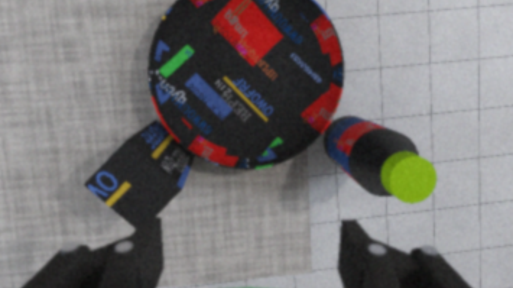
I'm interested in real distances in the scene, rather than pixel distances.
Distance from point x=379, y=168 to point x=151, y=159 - 15 cm
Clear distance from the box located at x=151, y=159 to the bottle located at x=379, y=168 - 12 cm
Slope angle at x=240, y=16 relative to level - 27 deg
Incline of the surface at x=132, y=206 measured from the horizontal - 0 deg
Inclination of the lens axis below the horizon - 77 deg
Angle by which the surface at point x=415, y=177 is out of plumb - 90 deg
